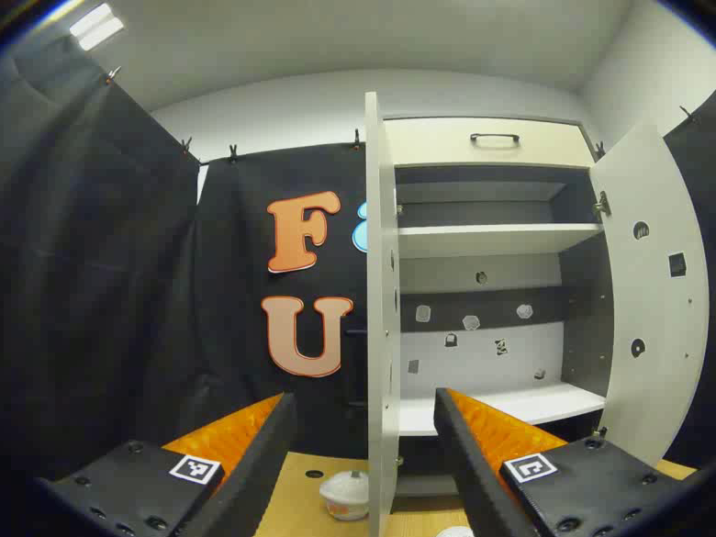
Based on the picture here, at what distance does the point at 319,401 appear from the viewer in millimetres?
929

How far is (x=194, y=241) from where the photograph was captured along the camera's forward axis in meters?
1.09

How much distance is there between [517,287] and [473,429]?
72.5cm

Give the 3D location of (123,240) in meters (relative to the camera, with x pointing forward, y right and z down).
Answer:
(0.698, -0.735, -0.091)

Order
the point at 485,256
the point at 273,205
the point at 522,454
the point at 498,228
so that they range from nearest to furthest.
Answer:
the point at 522,454
the point at 498,228
the point at 485,256
the point at 273,205

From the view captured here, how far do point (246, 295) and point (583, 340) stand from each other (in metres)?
1.10

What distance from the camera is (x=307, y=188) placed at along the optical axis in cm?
108.8

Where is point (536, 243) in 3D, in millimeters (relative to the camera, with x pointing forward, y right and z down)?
(619, 435, -66)

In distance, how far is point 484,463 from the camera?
0.07 meters

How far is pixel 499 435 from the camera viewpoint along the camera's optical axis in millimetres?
92

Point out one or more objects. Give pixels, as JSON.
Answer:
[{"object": "small white bowl", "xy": [347, 494]}]

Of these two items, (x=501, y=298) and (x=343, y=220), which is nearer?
(x=501, y=298)

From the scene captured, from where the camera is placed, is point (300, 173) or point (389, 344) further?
point (300, 173)

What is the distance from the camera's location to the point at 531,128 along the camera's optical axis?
546mm

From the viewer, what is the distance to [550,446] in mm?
73

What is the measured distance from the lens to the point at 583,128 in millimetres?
518

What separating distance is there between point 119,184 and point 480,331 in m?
1.21

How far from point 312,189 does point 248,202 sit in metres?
0.28
